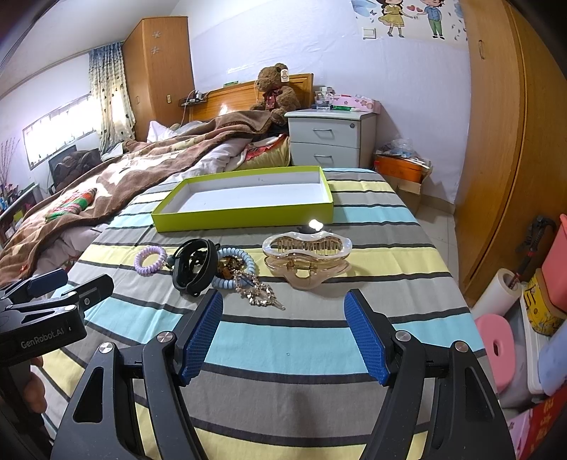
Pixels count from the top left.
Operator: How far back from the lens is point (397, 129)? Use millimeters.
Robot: Close to 1119 millimeters.
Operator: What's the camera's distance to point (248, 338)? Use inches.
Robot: I'd say 6.7 inches.
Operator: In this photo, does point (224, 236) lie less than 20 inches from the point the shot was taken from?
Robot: yep
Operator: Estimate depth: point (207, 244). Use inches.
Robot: 8.9 inches, roughly.
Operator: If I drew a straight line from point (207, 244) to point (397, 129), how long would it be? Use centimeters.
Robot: About 139.3 centimeters.
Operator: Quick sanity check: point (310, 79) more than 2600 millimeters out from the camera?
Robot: nope
